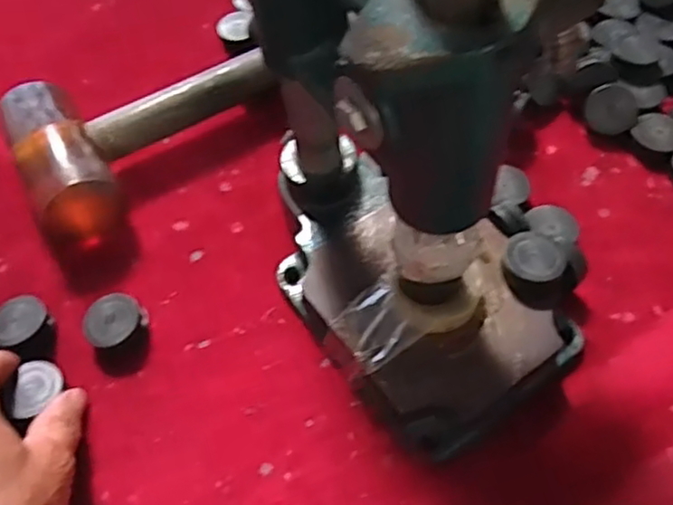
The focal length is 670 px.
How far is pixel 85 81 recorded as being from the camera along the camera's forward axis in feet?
1.69

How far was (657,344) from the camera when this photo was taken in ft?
1.23

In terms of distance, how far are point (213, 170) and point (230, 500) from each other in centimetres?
22.0

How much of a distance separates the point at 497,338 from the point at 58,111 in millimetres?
308

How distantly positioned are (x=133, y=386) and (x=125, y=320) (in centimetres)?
3.8

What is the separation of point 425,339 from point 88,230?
0.705ft

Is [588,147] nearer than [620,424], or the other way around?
[620,424]

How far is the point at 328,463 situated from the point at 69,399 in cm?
14.3

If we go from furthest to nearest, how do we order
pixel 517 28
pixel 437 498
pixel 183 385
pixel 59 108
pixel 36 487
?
pixel 59 108 > pixel 183 385 > pixel 437 498 > pixel 36 487 > pixel 517 28

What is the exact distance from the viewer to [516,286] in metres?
0.37

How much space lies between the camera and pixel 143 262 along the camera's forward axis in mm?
425

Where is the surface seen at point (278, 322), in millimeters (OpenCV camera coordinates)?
(-35, 41, 398)

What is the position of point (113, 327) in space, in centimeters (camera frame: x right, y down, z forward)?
(-12.6, 4.2, 37.8)

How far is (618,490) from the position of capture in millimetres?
339

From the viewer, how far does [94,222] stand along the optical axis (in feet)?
1.35

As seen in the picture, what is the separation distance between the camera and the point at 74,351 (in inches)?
15.42

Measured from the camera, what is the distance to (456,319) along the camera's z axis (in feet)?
1.15

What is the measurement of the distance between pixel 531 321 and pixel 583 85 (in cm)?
20.2

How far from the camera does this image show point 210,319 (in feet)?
1.32

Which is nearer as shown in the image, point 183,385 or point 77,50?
point 183,385

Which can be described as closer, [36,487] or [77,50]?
[36,487]

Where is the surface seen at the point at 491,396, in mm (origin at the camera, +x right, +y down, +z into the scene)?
(79, 73, 341)

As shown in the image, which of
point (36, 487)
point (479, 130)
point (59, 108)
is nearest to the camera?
point (479, 130)
